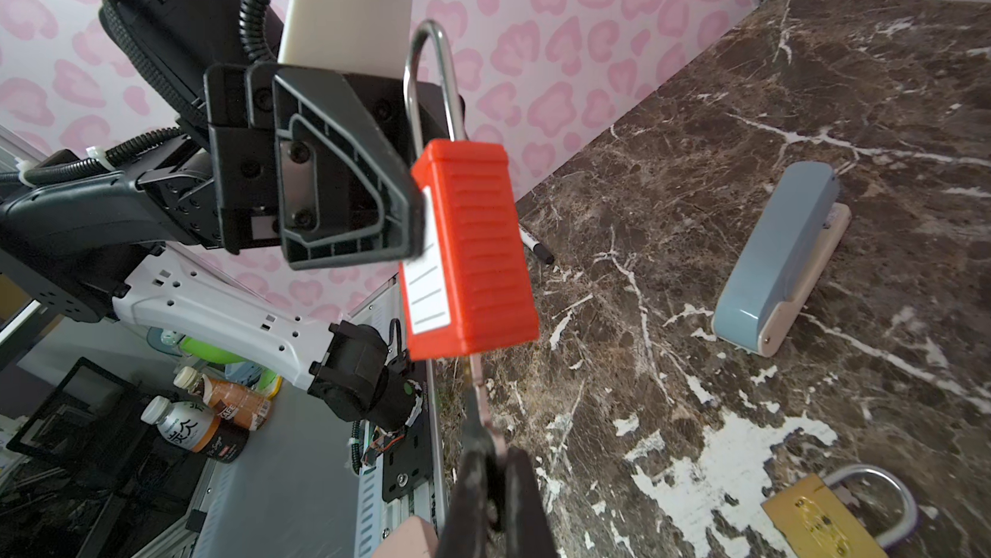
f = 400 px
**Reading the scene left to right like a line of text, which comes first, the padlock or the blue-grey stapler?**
the padlock

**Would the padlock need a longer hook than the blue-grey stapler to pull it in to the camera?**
no

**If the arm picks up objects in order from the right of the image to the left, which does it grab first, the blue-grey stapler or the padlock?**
the blue-grey stapler

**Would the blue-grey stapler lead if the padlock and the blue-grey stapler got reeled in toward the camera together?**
no

